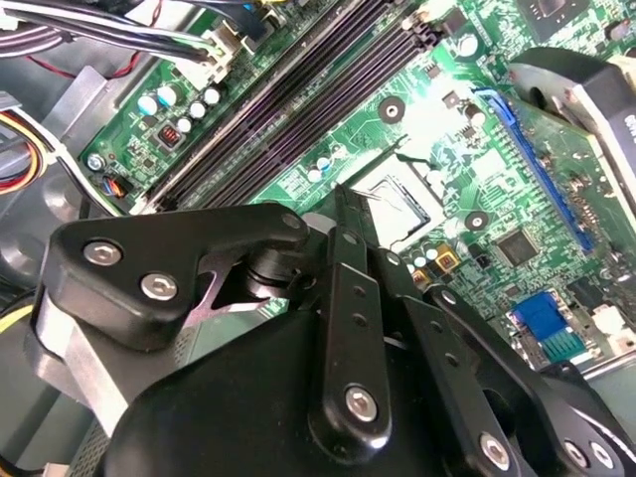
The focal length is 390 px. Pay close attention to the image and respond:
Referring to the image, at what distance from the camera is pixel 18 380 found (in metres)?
0.21

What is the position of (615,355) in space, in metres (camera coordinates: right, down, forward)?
(0.160, 0.064, 0.208)

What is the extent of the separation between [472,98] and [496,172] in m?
0.04

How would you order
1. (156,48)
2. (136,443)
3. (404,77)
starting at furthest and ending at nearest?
(404,77) > (156,48) > (136,443)

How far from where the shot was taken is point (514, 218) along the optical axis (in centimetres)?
20.4

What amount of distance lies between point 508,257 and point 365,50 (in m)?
0.13

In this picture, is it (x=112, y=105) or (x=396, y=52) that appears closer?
(x=396, y=52)

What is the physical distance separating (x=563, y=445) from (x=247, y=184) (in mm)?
153

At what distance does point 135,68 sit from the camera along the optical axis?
0.17 meters

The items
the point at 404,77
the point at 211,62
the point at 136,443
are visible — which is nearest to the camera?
the point at 136,443

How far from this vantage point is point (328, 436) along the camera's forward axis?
60 mm

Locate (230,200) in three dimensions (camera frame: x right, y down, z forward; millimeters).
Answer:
(-43, -18, 193)

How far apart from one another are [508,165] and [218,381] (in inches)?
6.90

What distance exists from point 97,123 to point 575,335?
268 millimetres

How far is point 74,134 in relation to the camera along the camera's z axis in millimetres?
185

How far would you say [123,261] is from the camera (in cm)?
7.3

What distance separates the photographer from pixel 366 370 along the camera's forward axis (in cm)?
7.1

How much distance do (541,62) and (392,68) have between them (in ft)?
0.18

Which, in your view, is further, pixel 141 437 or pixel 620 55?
pixel 620 55

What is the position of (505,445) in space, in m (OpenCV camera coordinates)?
(0.033, 0.037, 0.069)

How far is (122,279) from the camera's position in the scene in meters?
0.07

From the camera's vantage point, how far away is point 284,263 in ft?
0.37
